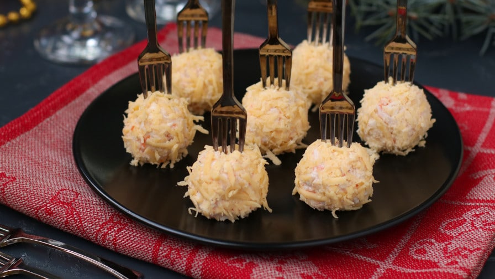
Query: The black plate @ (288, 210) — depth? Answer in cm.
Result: 50.2 cm
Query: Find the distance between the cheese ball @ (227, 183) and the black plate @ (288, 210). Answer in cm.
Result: 3.7 cm
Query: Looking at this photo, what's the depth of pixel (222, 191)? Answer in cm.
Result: 48.7 cm
